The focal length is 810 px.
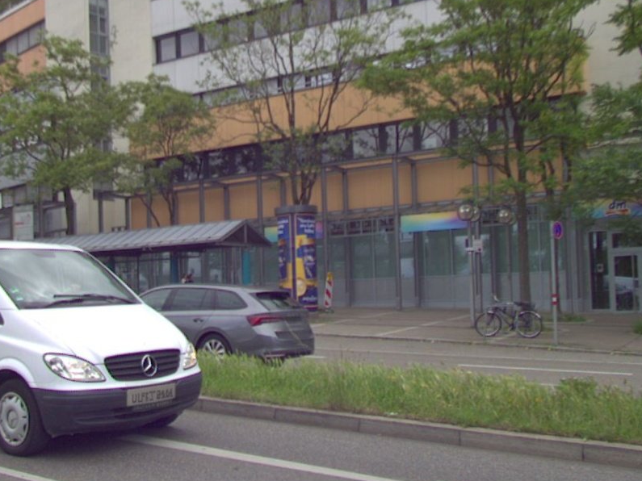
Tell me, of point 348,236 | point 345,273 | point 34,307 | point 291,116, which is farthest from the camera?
point 345,273

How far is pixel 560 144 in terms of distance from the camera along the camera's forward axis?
97.1 ft

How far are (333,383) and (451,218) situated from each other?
2558 cm

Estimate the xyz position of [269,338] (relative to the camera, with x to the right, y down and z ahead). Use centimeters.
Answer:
(-79, 144, 1212)

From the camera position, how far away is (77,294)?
8238mm

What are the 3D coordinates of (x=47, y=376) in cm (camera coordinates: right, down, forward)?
(-239, 115, 676)

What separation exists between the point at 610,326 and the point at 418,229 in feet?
31.9

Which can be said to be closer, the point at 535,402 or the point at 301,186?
the point at 535,402

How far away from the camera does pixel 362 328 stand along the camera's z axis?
12045 millimetres

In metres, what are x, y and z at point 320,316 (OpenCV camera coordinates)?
(-0.03, 1.08, 11.81)

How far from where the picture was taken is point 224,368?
32.8 feet

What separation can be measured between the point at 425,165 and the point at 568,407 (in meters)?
29.8

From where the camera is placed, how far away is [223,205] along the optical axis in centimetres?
4175

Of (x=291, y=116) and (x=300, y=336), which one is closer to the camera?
(x=300, y=336)

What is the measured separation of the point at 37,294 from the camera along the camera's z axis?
25.1 ft

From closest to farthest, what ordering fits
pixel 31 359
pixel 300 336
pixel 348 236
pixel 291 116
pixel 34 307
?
1. pixel 31 359
2. pixel 34 307
3. pixel 300 336
4. pixel 291 116
5. pixel 348 236

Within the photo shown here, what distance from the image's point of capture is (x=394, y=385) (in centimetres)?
863

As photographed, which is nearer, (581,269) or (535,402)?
(535,402)

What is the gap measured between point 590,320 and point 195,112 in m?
18.5

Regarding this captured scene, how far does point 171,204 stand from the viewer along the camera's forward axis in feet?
120

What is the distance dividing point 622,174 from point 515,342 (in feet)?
18.2

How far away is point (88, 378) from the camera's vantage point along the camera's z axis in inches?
278

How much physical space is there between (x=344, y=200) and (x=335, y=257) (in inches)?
105
